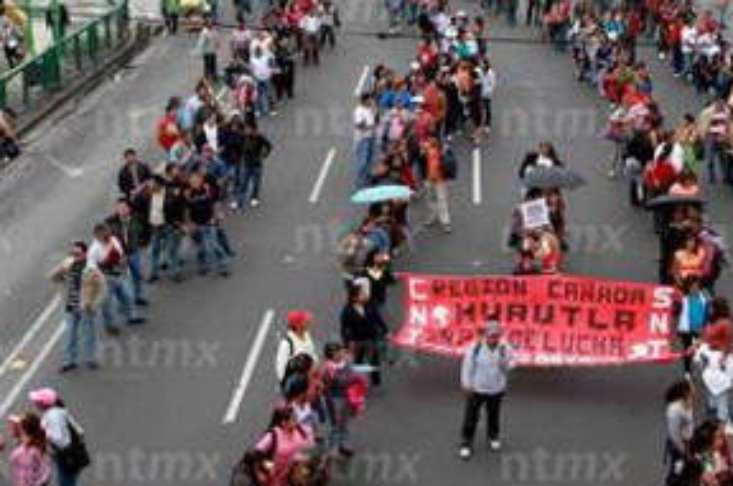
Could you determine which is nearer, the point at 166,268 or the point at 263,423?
the point at 263,423

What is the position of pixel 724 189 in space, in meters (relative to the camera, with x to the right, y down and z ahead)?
(5.71, -0.84, 21.20)

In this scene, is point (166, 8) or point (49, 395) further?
point (166, 8)

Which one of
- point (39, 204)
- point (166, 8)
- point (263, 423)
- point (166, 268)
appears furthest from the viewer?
point (166, 8)

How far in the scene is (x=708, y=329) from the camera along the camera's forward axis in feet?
40.7

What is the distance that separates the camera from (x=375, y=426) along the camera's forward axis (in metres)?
13.6

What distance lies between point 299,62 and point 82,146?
25.2 feet

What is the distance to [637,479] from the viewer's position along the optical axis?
12.5 metres

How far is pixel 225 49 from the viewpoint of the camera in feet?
108

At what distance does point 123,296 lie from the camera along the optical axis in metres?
16.3

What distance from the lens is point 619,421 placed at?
44.6 feet

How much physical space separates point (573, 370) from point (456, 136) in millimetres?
10110

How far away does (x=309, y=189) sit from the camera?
2168 centimetres

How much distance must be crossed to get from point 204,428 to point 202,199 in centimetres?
446

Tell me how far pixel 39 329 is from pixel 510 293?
19.0 feet

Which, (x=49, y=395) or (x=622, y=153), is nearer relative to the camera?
(x=49, y=395)

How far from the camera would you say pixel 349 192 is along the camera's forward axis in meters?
21.5

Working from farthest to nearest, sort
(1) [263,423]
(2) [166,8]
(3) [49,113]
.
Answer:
(2) [166,8] → (3) [49,113] → (1) [263,423]

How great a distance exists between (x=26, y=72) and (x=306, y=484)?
17745 mm

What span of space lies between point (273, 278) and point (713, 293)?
222 inches

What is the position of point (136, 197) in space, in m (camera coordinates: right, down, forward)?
(-2.89, -0.59, 17.13)

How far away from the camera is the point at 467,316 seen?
1469cm

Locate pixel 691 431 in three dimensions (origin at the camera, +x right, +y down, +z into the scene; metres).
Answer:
(2.72, 1.58, 11.29)
